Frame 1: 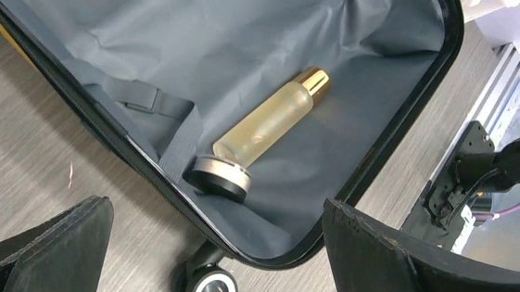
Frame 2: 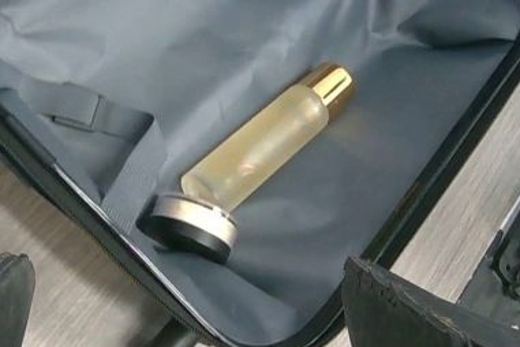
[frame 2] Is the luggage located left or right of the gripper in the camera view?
Left.
